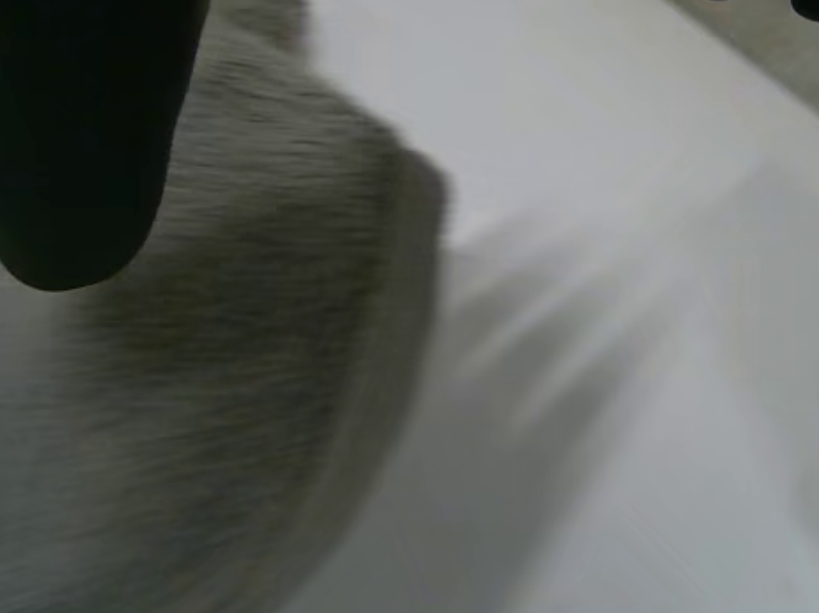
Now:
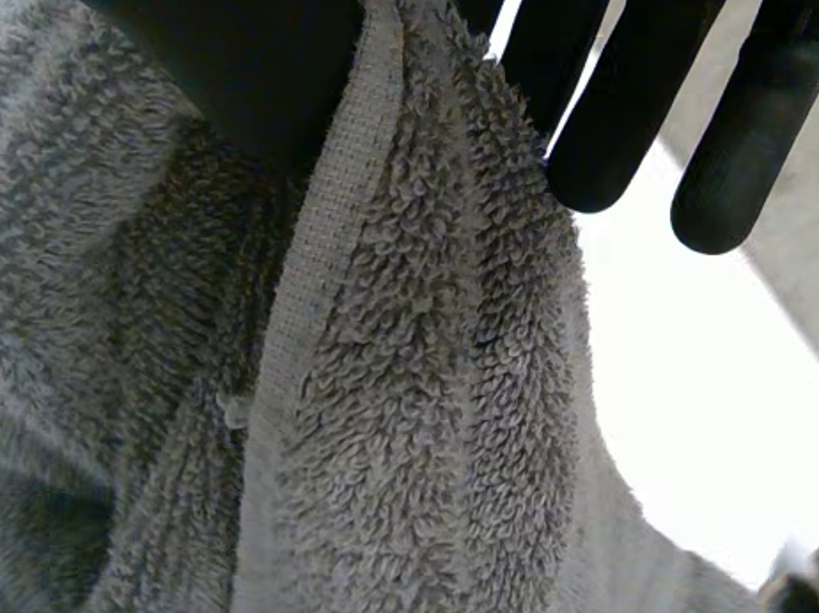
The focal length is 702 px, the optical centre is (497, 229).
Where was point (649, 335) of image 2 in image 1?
[698, 143]
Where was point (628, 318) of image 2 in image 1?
[671, 129]
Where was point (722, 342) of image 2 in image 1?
[777, 149]
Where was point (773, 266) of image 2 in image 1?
[811, 83]
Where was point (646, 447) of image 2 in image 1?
[722, 231]
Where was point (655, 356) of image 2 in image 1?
[709, 160]
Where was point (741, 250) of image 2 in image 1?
[774, 78]
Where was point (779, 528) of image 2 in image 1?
out of view
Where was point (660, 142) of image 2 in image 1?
out of view
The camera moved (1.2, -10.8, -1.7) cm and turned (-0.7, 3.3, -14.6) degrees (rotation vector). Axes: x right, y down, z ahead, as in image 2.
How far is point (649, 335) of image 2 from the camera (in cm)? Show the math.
In image 1: (698, 143)
Lens distortion: small
Without the rotation = (698, 143) rotated by (0.7, -3.3, 14.6) degrees = (671, 183)
Disparity in y = 183 - 335 = -152 px
Pixels from centre = 183 - 229 = -46 px
Depth = (focal length · move down - pixels from centre · move ahead) / disparity = (702 · (-10.8) - (-46) · (-1.7)) / (-152) = (-7581.6 - 78.2) / (-152) = -7659.8 / (-152) = 50.4 cm
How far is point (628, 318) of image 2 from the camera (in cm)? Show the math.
In image 1: (671, 129)
Lens distortion: small
Without the rotation = (671, 129) rotated by (0.7, -3.3, 14.6) degrees = (650, 163)
Disparity in y = 163 - 318 = -155 px
Pixels from centre = 163 - 229 = -66 px
Depth = (focal length · move down - pixels from centre · move ahead) / disparity = (702 · (-10.8) - (-66) · (-1.7)) / (-155) = (-7581.6 - 112.2) / (-155) = -7693.8 / (-155) = 49.6 cm
